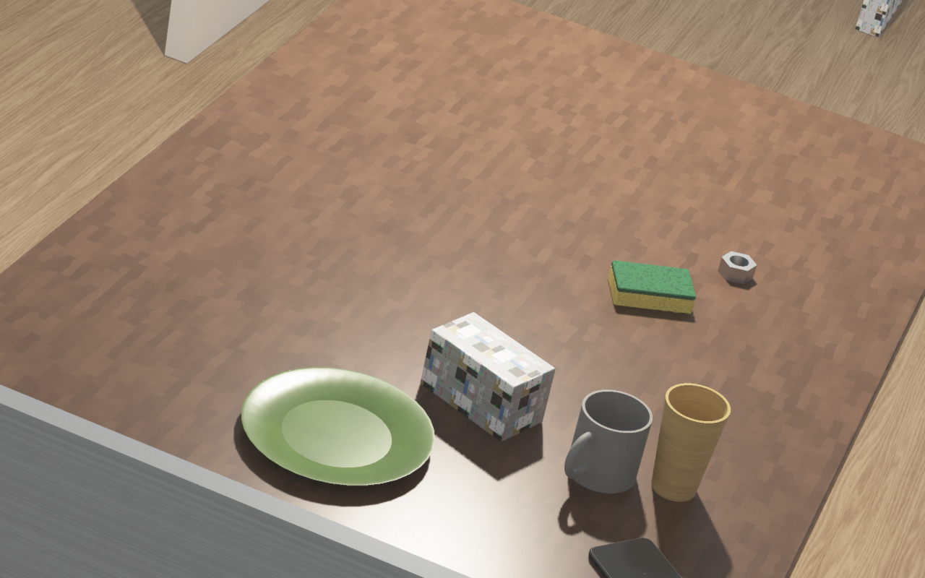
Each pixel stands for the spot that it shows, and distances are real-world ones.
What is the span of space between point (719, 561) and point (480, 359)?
33.2 cm

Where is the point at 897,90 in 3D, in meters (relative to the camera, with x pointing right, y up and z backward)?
(1.012, 0.462, -5.442)

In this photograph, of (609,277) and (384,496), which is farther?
(609,277)

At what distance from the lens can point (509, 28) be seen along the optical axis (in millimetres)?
3352

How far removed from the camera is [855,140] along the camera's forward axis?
325.3 centimetres

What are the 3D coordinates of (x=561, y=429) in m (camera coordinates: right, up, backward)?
(0.107, -0.153, -2.538)

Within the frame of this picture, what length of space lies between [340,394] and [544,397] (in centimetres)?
21.9

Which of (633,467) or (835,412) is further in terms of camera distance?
(835,412)

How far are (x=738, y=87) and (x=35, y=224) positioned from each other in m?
1.53

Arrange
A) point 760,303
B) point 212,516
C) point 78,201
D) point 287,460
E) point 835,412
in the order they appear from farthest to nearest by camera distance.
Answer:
1. point 78,201
2. point 760,303
3. point 835,412
4. point 287,460
5. point 212,516

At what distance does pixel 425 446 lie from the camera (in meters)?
2.44

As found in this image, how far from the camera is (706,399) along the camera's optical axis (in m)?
2.46

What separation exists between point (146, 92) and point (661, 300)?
2.24 m

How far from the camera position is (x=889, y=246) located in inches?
118.72

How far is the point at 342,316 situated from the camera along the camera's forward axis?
2.65 meters

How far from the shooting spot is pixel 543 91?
10.517ft

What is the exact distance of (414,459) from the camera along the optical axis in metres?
2.42
